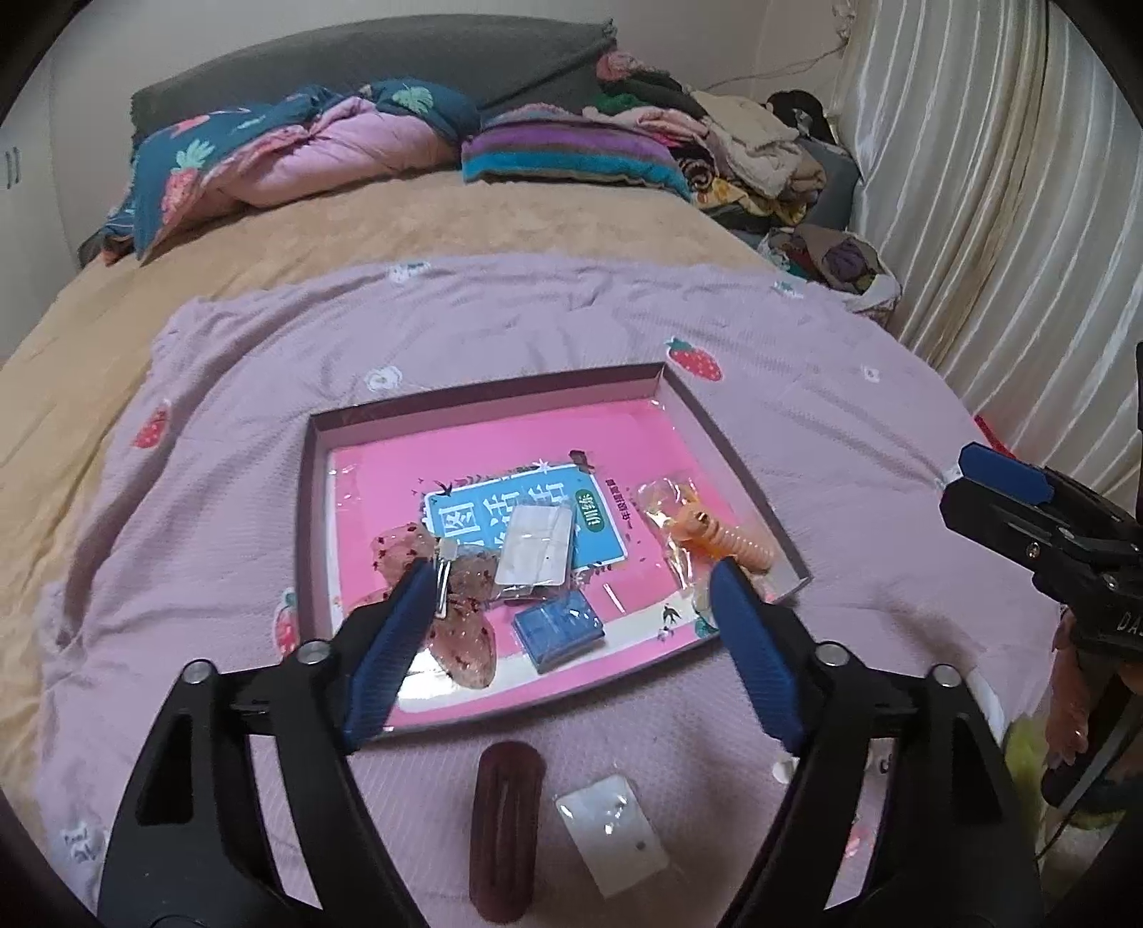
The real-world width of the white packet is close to 4.1 centimetres.
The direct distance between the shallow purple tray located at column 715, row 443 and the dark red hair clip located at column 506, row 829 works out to 30.3 centimetres.
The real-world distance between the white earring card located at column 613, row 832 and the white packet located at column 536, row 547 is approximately 17.3 centimetres.
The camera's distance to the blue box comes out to 22.6 centimetres.
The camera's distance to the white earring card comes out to 16.1 centimetres.
